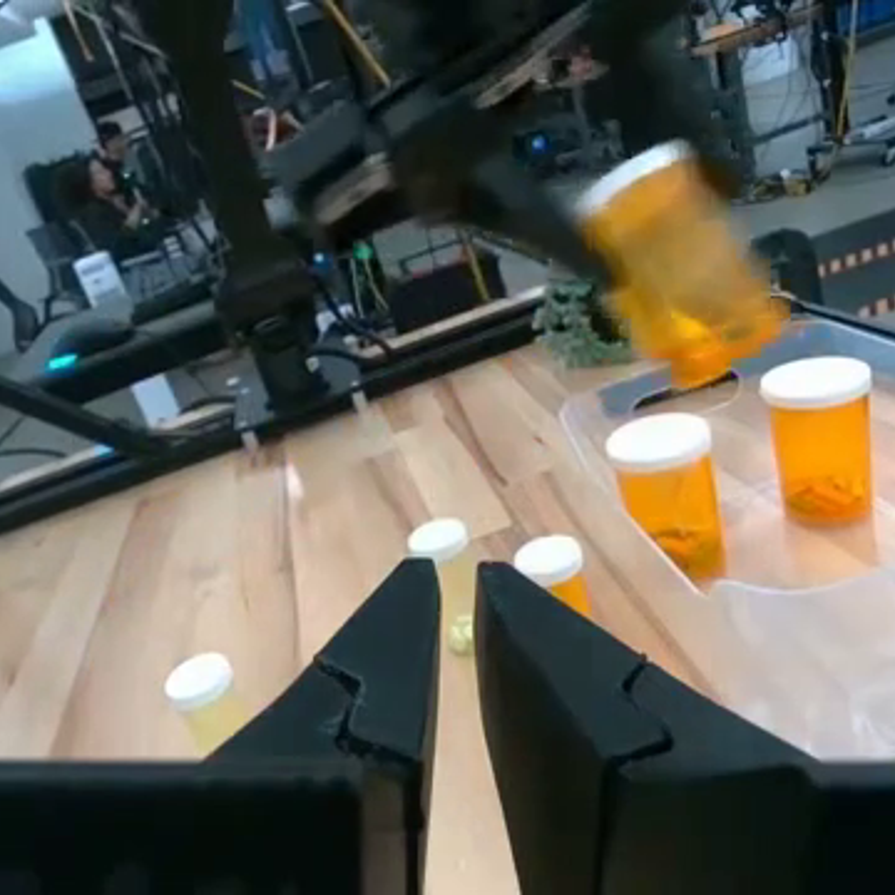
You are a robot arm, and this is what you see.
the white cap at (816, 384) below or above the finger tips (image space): Above
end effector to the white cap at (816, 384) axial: 25 cm
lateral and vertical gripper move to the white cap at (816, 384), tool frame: Right by 18 cm / down by 4 cm
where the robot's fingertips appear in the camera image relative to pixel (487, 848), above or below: Above
